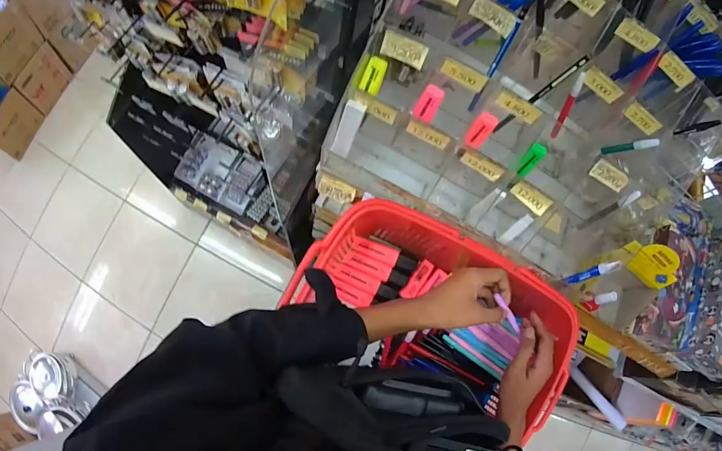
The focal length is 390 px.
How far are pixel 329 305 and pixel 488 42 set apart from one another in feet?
1.22

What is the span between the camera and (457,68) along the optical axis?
1.290ft

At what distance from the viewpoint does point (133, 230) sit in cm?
132.6

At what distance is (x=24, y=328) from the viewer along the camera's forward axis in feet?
3.75

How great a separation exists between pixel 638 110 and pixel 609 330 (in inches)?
14.13

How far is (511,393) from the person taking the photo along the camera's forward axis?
0.45 metres

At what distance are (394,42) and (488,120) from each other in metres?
0.14

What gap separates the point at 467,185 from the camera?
1.702 feet

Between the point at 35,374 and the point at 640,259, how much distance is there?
1.70 metres

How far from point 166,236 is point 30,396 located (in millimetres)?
857

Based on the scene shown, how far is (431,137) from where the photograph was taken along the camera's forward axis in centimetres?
44.6

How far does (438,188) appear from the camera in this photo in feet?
1.78

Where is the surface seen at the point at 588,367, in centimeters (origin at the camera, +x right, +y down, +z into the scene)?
(79.8, 48.9, 111.1)

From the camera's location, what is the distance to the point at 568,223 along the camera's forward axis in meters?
0.53

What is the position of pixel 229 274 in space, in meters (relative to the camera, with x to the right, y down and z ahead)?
(-0.487, 0.180, 1.368)

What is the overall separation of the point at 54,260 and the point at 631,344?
1868mm

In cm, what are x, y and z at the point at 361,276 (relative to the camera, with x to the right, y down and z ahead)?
(0.0, 7.9, 59.0)

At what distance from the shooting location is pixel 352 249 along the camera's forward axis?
597 mm
